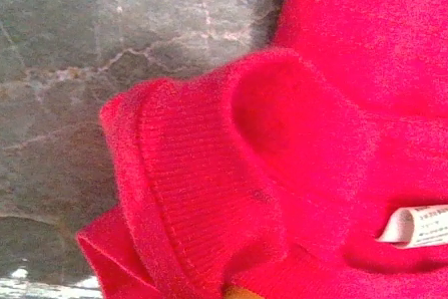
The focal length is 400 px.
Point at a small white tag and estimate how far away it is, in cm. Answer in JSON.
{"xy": [413, 227], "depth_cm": 11.6}
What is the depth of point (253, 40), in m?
0.098
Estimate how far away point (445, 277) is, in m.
0.137
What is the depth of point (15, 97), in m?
0.081
